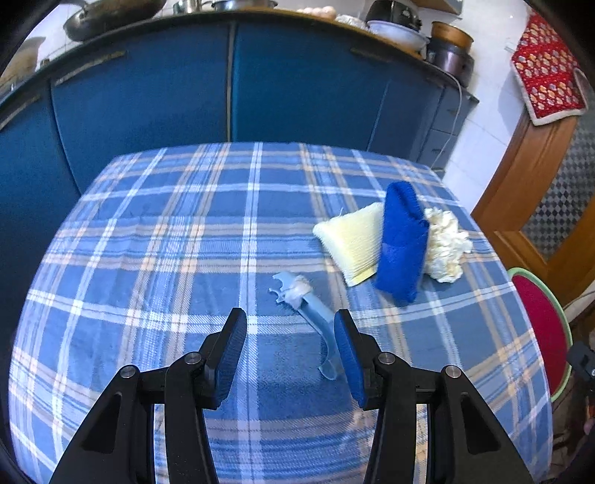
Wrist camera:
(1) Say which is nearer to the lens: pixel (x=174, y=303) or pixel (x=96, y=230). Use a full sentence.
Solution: Between pixel (x=174, y=303) and pixel (x=96, y=230), the one that comes first in depth is pixel (x=174, y=303).
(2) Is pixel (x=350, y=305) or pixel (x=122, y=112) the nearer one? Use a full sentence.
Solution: Between pixel (x=350, y=305) and pixel (x=122, y=112), the lens is nearest to pixel (x=350, y=305).
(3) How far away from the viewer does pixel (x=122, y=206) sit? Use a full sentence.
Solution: The z-distance from the camera to pixel (x=122, y=206) is 0.205 metres.
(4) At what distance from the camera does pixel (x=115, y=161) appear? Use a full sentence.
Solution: From the viewpoint of this photo, pixel (x=115, y=161) is 0.276 metres away.
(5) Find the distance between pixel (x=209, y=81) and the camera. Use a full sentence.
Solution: From the viewpoint of this photo, pixel (x=209, y=81) is 0.340 metres away.
